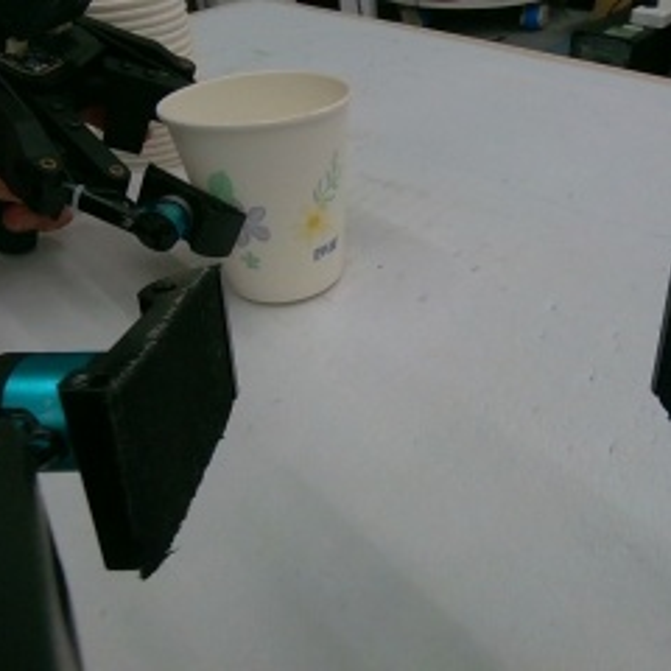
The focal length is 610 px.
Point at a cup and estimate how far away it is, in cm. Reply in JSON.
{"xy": [272, 180], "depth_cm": 22.6}
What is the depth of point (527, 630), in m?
0.158
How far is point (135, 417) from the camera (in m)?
0.078
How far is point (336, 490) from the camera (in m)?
0.193
